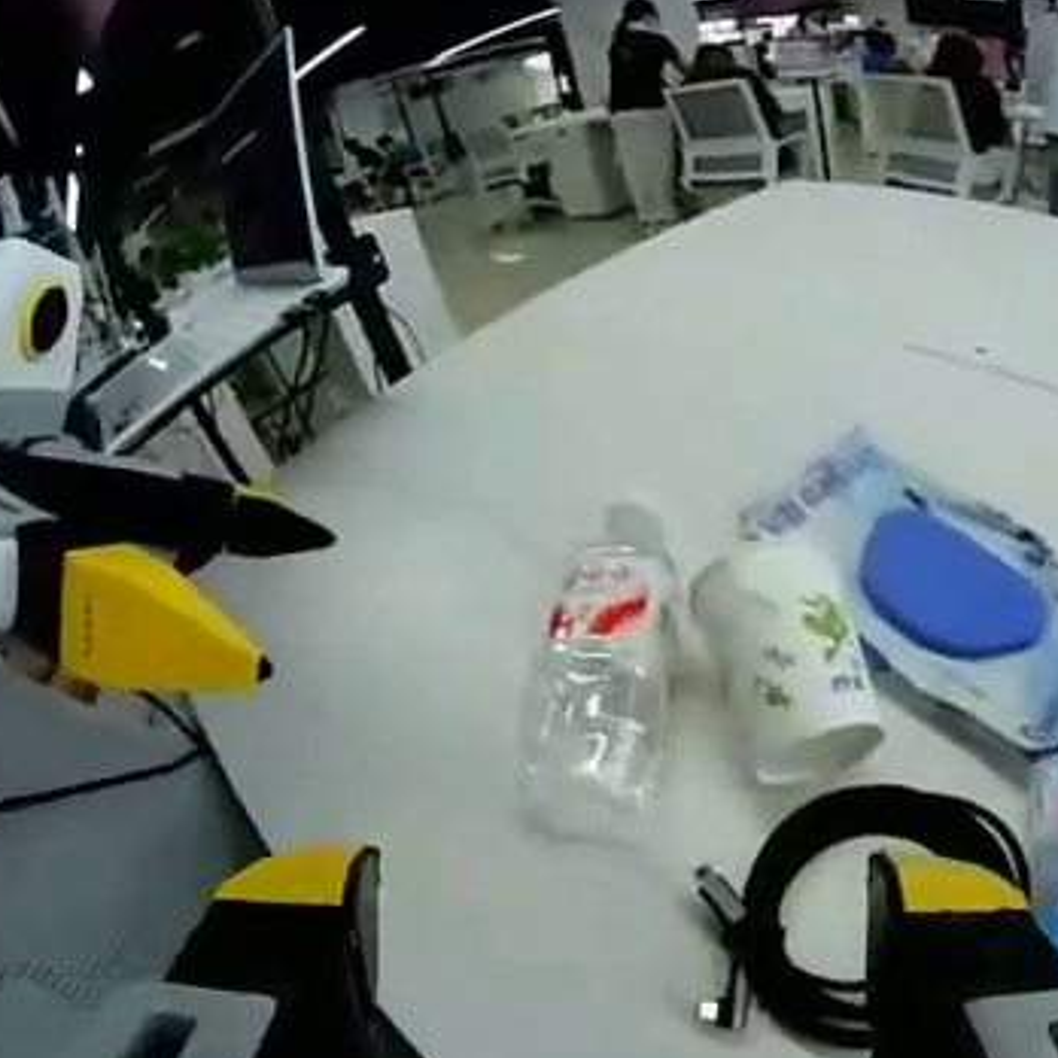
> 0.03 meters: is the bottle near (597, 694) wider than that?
yes
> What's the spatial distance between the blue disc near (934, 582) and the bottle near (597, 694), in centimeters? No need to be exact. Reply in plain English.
Going straight from the blue disc near (934, 582) to the bottle near (597, 694) covers 18 centimeters.
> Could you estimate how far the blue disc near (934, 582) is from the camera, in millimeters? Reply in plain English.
Seen from the camera, the blue disc near (934, 582) lies at a depth of 292 millimeters.
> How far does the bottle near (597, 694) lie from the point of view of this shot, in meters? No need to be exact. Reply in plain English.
The bottle near (597, 694) is at a depth of 0.25 meters.
